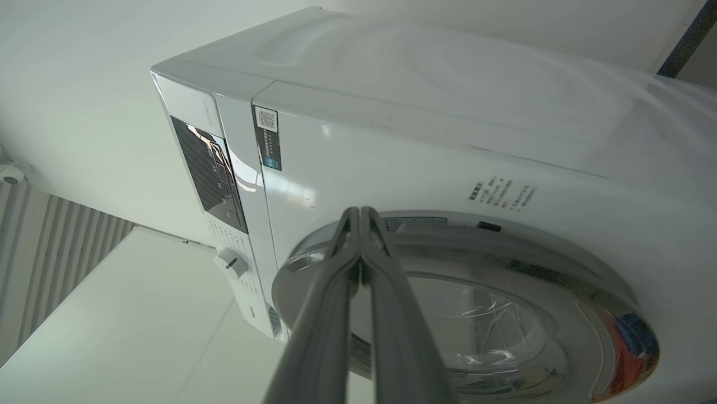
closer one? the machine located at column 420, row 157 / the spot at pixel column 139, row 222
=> The machine located at column 420, row 157.
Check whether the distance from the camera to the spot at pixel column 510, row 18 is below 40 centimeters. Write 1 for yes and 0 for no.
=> 0
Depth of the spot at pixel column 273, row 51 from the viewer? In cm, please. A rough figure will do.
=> Approx. 34 centimeters.
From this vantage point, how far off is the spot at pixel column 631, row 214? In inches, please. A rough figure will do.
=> Approx. 8 inches.
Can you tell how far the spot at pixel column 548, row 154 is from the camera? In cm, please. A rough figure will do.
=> Approx. 22 centimeters.
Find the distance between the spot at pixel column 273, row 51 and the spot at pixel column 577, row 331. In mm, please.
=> Approx. 455 millimeters.
